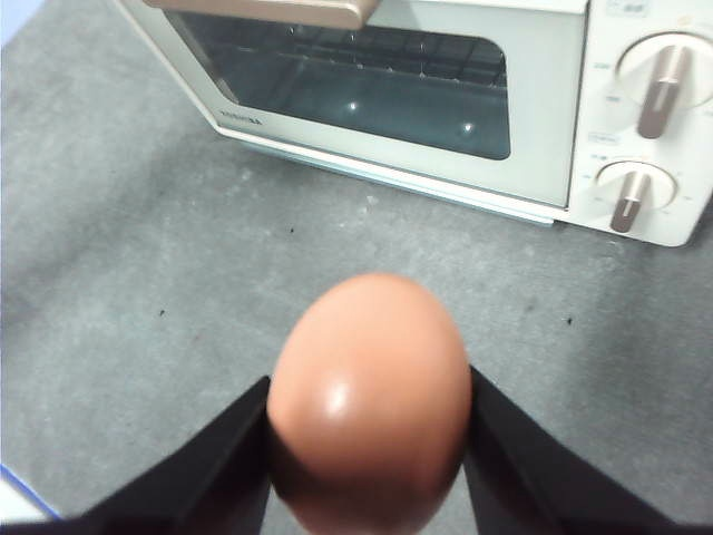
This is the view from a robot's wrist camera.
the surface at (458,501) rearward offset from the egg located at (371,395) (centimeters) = 19.9
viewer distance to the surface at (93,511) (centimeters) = 6.9
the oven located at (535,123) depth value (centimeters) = 25.3
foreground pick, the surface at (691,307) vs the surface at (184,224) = surface at (691,307)
